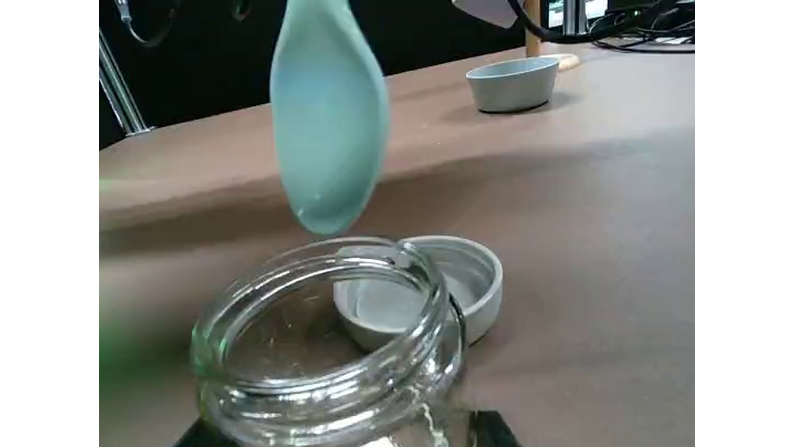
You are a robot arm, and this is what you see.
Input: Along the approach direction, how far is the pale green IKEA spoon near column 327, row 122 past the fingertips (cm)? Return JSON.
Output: {"result_cm": 7.4}
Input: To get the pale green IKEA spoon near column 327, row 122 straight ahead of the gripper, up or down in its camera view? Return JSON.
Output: {"result": "up"}
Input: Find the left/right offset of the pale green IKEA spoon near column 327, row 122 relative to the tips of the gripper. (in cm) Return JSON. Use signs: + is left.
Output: {"left_cm": 1.8}
